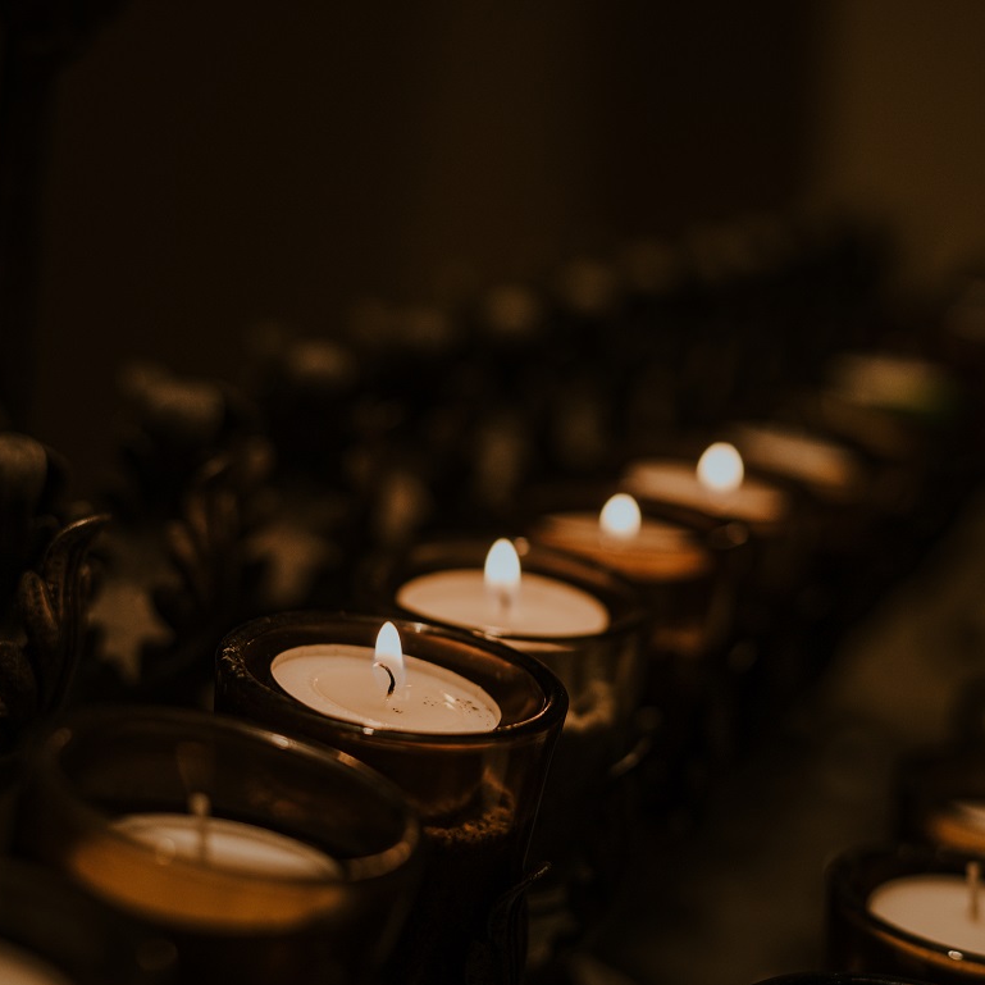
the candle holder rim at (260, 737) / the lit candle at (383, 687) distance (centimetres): 4.9
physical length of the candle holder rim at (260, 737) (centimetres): 5.7
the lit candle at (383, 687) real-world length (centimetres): 3.9
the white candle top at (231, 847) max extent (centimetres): 3.6
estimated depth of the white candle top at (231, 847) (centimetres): 37.1
